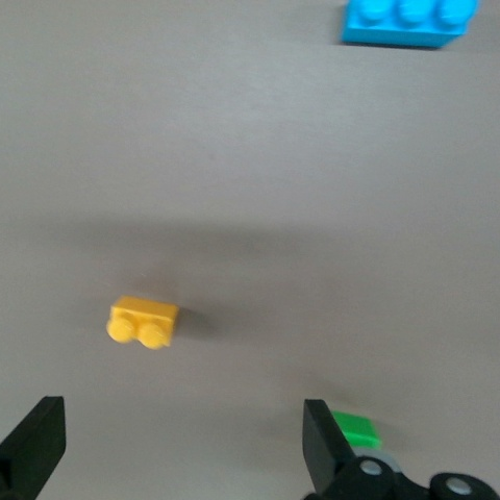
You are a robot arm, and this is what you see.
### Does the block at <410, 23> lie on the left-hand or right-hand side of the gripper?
right

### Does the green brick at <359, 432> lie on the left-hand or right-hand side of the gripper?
right

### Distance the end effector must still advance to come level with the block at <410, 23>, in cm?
roughly 18.7 cm

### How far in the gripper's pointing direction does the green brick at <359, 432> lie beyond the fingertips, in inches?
roughly 10.1 in

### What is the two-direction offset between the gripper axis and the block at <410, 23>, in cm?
17.4 cm right, 23.7 cm up

